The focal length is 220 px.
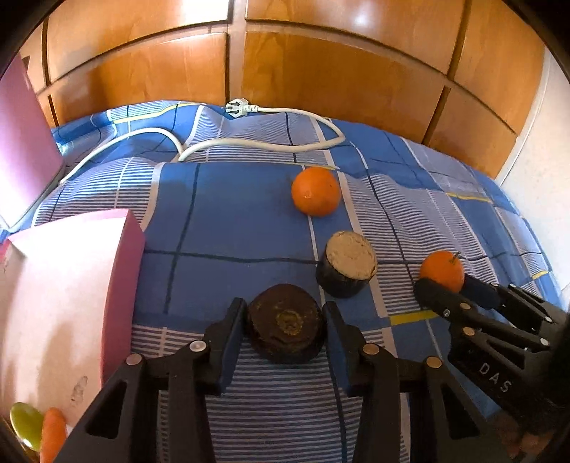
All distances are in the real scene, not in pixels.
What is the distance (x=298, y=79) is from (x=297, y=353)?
34.4cm

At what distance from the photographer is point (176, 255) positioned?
132 mm

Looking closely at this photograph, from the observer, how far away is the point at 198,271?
0.128 m

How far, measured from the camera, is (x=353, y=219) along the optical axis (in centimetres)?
17.5

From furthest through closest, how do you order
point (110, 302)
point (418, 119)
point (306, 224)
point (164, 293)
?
point (418, 119), point (306, 224), point (164, 293), point (110, 302)

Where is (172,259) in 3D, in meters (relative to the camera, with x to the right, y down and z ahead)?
(-0.072, 0.007, 0.130)

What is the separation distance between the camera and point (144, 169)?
0.507ft

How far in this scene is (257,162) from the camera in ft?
0.618

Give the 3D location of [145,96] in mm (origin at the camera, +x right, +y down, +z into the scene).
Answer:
(-219, -242, 233)

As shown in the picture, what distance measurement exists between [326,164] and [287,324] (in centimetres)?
17.6

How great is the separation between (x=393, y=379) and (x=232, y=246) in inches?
4.68

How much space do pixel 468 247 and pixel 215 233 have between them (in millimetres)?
249

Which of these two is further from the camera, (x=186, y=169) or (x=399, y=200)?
(x=399, y=200)

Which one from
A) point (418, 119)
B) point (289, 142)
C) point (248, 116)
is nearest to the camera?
point (289, 142)

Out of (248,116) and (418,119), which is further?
(418,119)

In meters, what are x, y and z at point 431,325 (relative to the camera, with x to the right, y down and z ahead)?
(0.104, 0.054, 0.121)

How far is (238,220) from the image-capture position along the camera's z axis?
0.155 metres

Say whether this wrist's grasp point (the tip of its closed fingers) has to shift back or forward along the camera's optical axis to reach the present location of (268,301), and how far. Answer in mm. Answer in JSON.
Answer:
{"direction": "back", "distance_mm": 26}

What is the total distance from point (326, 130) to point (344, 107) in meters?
0.103

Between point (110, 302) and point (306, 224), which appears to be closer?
point (110, 302)

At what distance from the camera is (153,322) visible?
0.338ft

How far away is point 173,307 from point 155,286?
1.9 centimetres

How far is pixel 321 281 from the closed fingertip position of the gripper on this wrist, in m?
0.028

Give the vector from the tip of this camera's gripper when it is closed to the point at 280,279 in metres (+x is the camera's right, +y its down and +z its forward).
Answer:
(-0.001, -0.016, 0.003)

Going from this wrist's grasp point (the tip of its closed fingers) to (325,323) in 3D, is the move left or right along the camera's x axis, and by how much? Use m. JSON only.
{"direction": "right", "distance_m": 0.021}

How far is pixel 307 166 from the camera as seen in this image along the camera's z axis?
0.659 feet

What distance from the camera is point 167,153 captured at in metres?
0.204
